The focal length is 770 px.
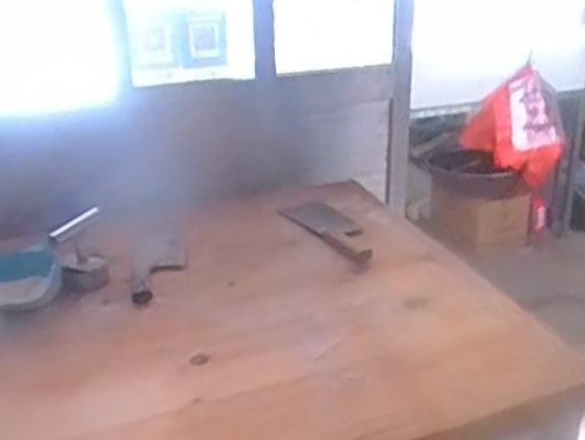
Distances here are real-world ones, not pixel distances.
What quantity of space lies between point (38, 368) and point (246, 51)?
36.30 inches

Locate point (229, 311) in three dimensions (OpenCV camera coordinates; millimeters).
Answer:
(-94, 136, 1160)

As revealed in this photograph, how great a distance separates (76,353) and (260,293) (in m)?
0.295

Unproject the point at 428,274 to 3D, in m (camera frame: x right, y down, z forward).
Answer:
(0.222, 0.089, 1.251)

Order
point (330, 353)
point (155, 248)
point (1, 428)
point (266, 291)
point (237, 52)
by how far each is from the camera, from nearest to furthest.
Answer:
point (1, 428), point (330, 353), point (266, 291), point (155, 248), point (237, 52)

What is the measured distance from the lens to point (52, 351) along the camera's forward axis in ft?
3.575

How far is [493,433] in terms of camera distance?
96.3 cm

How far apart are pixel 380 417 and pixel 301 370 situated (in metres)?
0.129

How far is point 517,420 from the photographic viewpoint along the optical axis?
3.174 feet

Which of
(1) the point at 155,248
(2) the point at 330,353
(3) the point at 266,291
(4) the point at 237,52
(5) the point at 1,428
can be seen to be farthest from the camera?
(4) the point at 237,52

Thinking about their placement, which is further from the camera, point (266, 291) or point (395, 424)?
point (266, 291)

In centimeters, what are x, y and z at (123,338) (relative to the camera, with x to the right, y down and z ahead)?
(-23.8, 16.7, 110.3)

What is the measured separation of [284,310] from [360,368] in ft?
0.594

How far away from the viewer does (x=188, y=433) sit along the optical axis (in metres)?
0.931

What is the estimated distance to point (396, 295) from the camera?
120.1cm

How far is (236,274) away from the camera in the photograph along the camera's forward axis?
1.294m

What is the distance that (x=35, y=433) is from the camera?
0.922 meters

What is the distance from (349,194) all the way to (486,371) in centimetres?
63.8

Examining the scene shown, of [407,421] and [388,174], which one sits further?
[388,174]

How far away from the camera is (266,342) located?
1089 millimetres

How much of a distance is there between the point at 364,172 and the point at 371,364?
80.0cm

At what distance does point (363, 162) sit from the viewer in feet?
5.818

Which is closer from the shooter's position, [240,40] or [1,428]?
[1,428]
